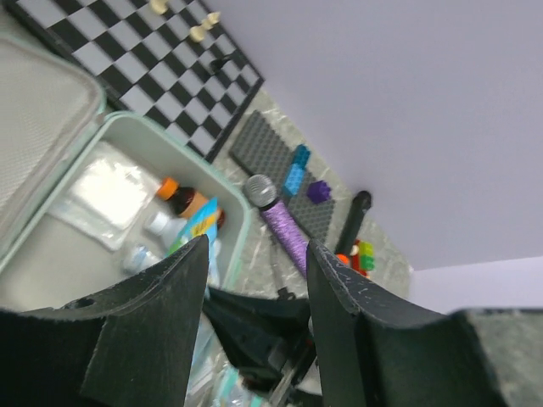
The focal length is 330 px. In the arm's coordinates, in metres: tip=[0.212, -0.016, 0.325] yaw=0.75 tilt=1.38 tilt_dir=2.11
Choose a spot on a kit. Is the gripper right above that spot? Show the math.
Kit: pixel (233, 195)
Going straight down, the gripper lands at: (47, 297)
Gap right in the picture ≈ 0.175 m
Gap up in the picture ≈ 0.154 m
Picture right, in the arm's axes = (cos(yaw), sin(yaw)) = (cos(0.75), sin(0.75)) = (0.732, 0.682)
Picture up, in the arm's axes = (-sin(yaw), cos(yaw)) = (-0.682, 0.732)
Move = gap right × picture right + gap up × picture up = 0.175 × (0.732, 0.682) + 0.154 × (-0.682, 0.732) = (0.023, 0.232) m
Target = tip + move = (0.212, -0.016) + (0.023, 0.232) = (0.235, 0.216) m
Length of the move = √(0.023² + 0.232²) = 0.233 m
Lined up (within 0.02 m)? 0.233 ≥ 0.02, so no
